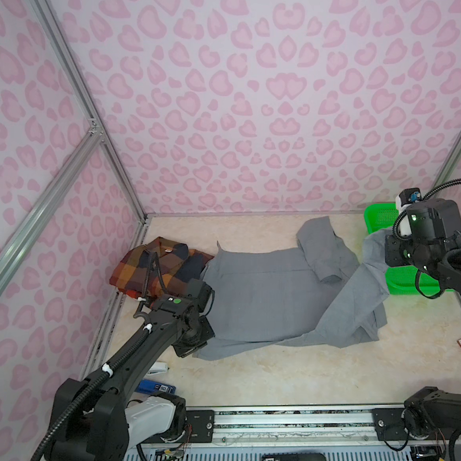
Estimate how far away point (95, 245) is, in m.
0.968
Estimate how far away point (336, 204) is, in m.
1.240
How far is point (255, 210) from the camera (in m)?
1.256
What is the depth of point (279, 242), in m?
1.139
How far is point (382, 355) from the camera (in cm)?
86.8
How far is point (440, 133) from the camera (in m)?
0.997
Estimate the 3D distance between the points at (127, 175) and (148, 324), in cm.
76.4
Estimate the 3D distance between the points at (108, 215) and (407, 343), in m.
1.070
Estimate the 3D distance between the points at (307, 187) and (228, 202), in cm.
32.6
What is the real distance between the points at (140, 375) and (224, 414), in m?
0.388
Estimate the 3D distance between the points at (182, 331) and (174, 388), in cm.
32.3
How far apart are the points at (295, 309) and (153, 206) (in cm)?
73.2
